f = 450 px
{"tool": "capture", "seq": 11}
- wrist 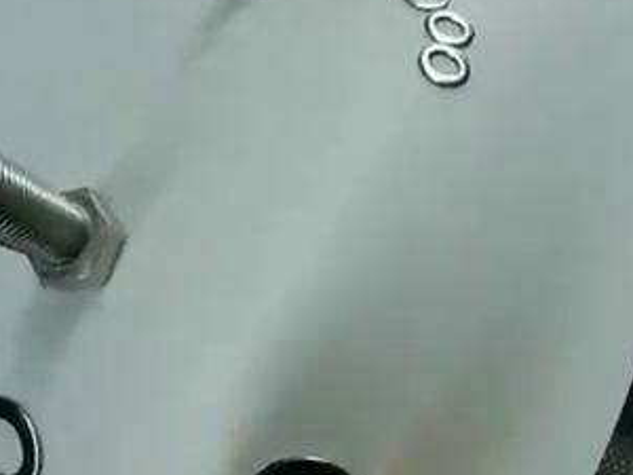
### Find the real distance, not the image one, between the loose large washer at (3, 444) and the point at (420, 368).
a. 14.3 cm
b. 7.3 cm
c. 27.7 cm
a

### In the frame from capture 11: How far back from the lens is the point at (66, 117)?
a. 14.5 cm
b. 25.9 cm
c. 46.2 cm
a

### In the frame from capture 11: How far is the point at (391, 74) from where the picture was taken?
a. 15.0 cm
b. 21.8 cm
a

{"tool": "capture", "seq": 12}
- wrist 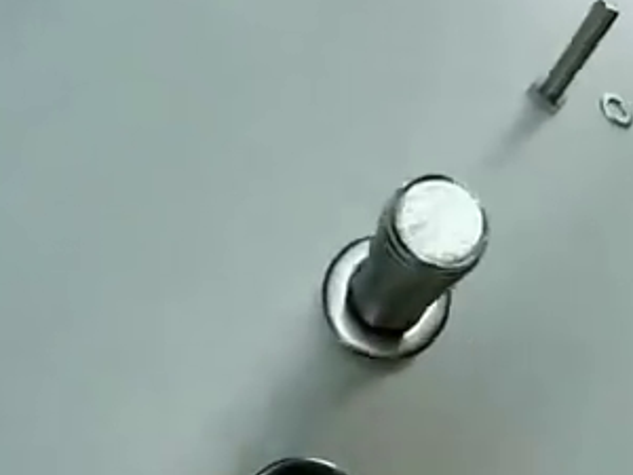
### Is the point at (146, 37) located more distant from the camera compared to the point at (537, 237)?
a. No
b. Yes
b

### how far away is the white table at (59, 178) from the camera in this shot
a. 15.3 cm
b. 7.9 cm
a

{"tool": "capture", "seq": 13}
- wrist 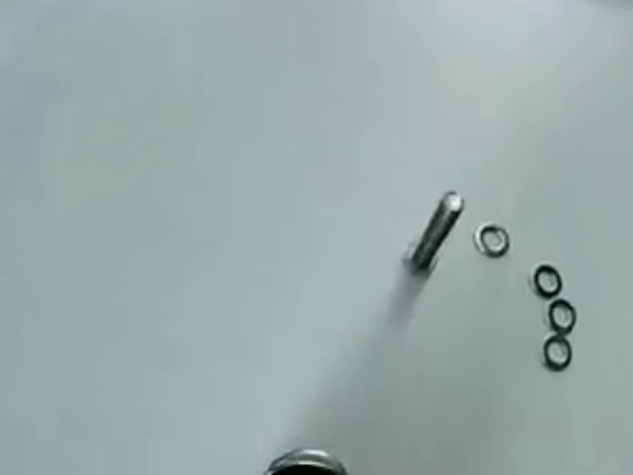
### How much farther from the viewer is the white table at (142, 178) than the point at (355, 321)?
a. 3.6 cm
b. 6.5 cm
a

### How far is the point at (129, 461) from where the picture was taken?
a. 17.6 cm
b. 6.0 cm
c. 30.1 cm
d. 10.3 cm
a

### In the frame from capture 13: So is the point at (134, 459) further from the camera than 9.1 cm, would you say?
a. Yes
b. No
a

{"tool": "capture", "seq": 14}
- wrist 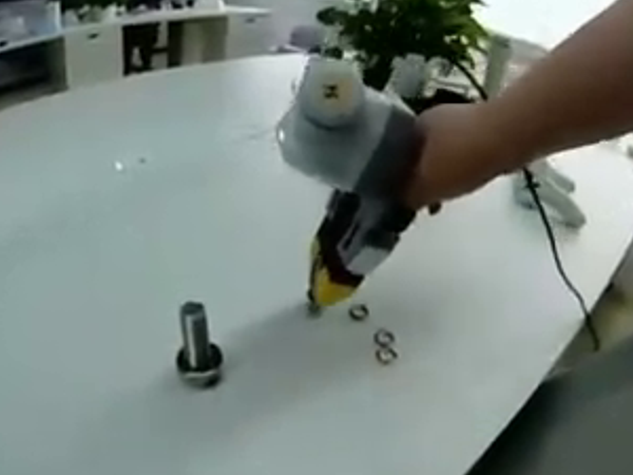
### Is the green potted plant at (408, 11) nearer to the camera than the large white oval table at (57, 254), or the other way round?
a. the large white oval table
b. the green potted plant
a

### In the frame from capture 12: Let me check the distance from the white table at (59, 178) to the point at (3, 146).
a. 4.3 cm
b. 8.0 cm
a

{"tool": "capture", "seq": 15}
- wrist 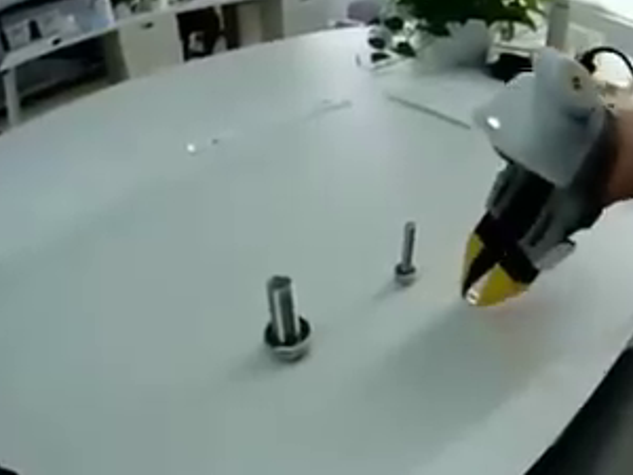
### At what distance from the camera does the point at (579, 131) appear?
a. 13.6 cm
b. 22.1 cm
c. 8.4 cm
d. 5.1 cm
b

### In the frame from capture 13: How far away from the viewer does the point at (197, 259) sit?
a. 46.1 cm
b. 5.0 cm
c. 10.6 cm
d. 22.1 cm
d

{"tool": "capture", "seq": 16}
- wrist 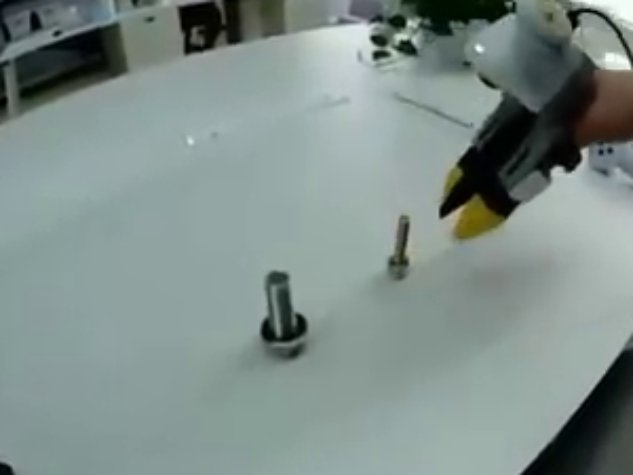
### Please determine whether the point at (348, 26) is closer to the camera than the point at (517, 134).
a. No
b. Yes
a

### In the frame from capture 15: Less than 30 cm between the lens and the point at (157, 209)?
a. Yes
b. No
b

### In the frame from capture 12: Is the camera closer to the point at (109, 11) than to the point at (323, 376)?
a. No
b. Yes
a

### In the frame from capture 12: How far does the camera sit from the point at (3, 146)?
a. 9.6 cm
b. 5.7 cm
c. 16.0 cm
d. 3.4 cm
c

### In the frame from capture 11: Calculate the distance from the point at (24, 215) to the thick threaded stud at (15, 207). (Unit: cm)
0.5 cm

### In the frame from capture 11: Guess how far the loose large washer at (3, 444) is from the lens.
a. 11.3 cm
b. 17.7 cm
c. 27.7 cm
a

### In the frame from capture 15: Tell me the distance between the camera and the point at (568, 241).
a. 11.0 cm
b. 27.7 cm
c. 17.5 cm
b

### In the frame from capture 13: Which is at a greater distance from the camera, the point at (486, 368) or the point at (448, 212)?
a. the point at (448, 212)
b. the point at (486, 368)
b

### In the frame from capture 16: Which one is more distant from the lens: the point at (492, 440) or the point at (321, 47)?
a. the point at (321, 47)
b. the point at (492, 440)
a

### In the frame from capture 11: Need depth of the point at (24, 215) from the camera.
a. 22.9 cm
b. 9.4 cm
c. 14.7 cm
b

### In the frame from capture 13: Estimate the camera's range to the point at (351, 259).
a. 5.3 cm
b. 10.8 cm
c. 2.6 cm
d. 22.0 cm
d

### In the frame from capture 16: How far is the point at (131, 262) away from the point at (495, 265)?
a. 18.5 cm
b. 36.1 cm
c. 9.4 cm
b

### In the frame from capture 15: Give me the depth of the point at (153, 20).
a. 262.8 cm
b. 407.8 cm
a

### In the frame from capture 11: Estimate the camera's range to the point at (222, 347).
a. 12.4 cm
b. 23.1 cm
a

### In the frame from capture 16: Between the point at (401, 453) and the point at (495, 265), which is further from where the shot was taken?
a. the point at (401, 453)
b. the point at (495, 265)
b

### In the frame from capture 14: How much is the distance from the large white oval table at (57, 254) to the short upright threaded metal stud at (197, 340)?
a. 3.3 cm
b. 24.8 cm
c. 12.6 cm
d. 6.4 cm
b

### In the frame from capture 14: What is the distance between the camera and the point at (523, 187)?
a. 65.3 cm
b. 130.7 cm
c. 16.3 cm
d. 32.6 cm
a

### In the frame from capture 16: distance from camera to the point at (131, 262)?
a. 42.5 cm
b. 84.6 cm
a

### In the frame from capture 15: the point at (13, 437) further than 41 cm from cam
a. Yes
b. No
b

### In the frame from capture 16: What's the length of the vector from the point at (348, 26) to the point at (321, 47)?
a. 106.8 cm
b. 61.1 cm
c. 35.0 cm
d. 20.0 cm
c

